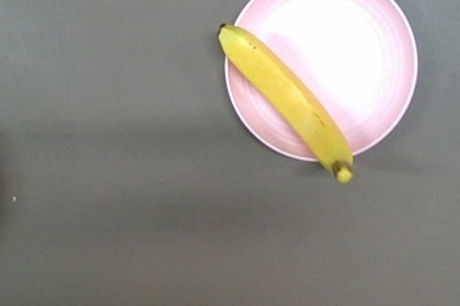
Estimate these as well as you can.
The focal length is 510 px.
Operator: To pick up the banana, how wide is it across?
Robot: 3.7 centimetres.
Operator: What's the end-to-end length of the banana?
Robot: 18.7 centimetres.
Operator: Estimate the distance that separates the pink plate near <335, 28> and the banana near <253, 58>.
Robot: 9.6 centimetres.
